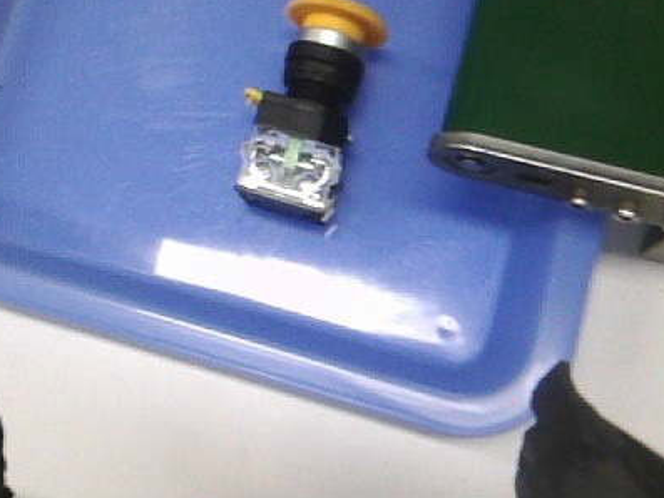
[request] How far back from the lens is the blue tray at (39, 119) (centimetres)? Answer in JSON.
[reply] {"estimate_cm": 33.0}
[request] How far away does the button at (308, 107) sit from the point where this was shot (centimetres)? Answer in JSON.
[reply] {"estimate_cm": 29.4}
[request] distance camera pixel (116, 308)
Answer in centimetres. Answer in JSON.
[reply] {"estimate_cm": 28.8}
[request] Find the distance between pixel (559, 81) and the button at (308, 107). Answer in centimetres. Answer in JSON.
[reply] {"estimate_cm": 8.6}
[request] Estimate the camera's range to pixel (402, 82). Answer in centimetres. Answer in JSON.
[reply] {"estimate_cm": 32.6}
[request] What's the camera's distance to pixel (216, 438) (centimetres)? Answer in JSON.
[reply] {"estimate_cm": 30.2}
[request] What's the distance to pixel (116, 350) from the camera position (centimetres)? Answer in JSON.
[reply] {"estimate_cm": 30.8}
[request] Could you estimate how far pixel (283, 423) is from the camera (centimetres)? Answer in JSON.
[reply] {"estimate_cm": 30.2}
